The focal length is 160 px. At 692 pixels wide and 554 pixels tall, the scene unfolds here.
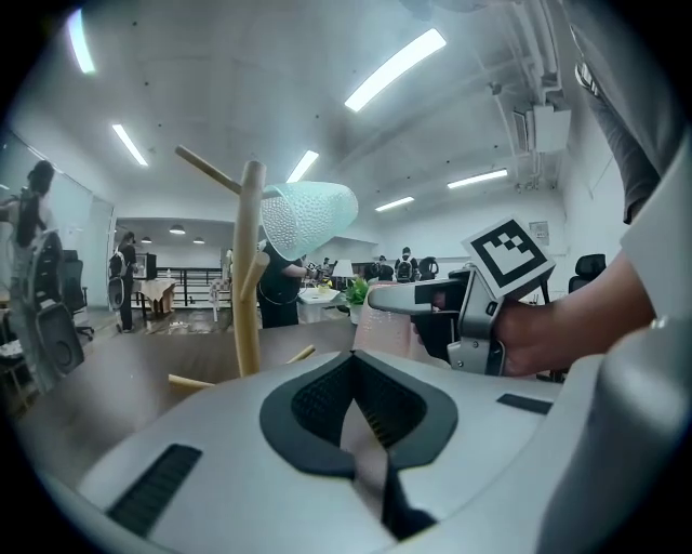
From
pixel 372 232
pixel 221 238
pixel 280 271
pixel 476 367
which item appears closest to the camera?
pixel 476 367

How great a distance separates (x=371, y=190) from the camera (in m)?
4.34

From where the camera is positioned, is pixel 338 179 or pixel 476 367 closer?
pixel 476 367

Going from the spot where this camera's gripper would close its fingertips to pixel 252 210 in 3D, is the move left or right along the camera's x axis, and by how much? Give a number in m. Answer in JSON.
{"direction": "left", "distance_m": 0.092}

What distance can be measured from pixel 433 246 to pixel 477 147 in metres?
2.86

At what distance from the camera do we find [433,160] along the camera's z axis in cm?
286.4

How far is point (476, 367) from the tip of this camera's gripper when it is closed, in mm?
109

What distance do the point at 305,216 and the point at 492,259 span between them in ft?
0.56

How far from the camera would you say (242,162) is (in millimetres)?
2987

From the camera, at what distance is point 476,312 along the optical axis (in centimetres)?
11.3

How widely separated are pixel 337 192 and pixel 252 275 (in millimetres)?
135

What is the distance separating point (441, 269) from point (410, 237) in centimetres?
145.8

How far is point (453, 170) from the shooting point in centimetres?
300.3

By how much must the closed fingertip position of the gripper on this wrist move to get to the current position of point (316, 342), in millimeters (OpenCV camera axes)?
(-115, 185, 422)

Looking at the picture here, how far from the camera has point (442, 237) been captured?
4287 millimetres

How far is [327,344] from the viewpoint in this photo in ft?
1.71

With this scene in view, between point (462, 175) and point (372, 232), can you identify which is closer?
point (462, 175)

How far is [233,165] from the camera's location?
295.8 cm

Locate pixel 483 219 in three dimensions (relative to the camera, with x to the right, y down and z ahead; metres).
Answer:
(3.510, -1.396, 3.376)

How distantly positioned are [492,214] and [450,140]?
7.386 feet

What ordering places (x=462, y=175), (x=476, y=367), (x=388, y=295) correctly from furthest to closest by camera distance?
(x=462, y=175)
(x=388, y=295)
(x=476, y=367)

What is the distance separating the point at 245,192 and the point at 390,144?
3.58m

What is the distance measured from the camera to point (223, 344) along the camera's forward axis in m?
0.43

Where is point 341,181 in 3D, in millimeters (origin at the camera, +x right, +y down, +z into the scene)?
(-165, -2426, 3970)

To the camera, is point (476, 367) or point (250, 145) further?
point (250, 145)

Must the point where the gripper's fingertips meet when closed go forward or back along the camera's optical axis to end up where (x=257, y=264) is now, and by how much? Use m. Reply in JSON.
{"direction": "back", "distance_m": 0.027}

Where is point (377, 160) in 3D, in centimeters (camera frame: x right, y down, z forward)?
(66.7, -246.9, 313.8)
